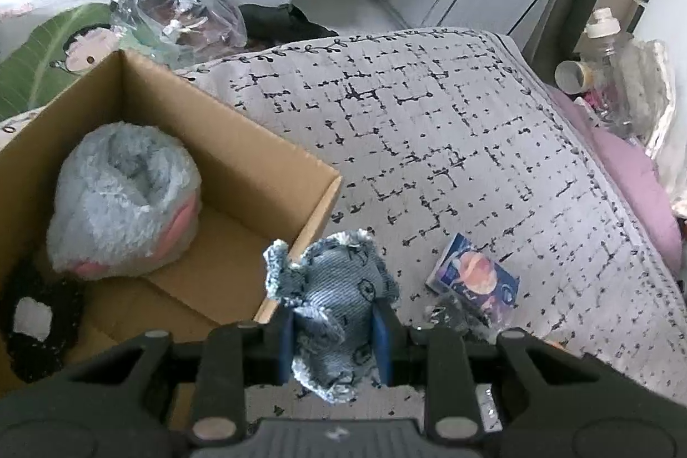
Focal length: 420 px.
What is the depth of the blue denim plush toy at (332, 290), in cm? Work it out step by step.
Actual size ≈ 5.1 cm
Endpoints: (316, 242), (361, 378)
Size in pixels = √((361 − 316)² + (378 − 242)²) = 143 px
Distance = focal length × actual size ÷ size in pixels = 420 × 5.1 ÷ 143 = 15.0 cm
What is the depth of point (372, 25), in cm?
127.0
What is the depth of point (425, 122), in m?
0.391
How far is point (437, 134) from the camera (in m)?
0.388
